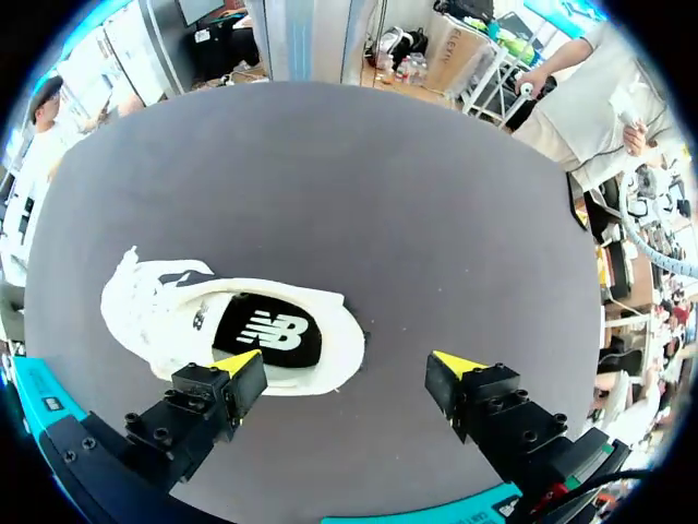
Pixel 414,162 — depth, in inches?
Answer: 10.8
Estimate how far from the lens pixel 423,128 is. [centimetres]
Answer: 29.3
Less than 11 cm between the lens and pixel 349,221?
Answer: nope
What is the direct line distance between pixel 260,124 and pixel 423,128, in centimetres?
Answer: 24.2
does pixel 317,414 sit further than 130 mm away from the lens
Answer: yep
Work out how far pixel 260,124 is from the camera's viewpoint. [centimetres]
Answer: 26.4
